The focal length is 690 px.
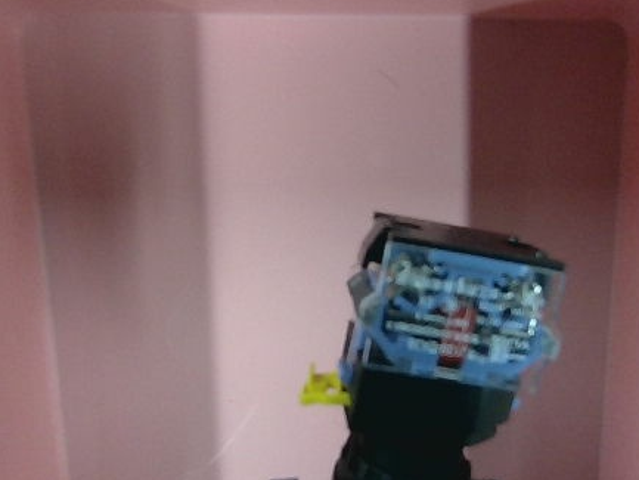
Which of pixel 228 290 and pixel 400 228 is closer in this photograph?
pixel 400 228

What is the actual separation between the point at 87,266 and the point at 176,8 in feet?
0.32

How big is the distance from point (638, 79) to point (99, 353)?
0.23 metres

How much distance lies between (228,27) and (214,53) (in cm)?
1.0

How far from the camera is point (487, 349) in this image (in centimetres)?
12.1

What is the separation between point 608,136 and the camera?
10.50 inches

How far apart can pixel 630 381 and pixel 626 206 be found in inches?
2.77

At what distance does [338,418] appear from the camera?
0.28 meters

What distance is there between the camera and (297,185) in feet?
0.86

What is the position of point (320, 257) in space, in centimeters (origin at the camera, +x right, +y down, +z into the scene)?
(0.1, 0.7, 26.6)

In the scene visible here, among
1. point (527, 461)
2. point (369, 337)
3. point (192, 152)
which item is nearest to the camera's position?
point (369, 337)

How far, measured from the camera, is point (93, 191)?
0.836ft

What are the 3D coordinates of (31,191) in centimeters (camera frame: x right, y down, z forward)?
(-10.4, -1.8, 25.2)

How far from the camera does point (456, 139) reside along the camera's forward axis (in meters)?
0.26

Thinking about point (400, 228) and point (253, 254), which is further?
point (253, 254)

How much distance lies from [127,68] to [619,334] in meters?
0.22

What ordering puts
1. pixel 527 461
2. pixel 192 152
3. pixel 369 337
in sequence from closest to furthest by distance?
pixel 369 337
pixel 192 152
pixel 527 461

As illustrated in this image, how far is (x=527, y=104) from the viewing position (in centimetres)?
26.3

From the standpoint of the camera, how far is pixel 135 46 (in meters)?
0.25

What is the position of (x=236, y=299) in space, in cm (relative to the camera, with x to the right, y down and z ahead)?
(-3.2, 2.3, 26.5)

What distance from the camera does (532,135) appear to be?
26.5cm

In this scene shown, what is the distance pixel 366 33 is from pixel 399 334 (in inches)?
6.33

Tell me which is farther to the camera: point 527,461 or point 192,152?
point 527,461
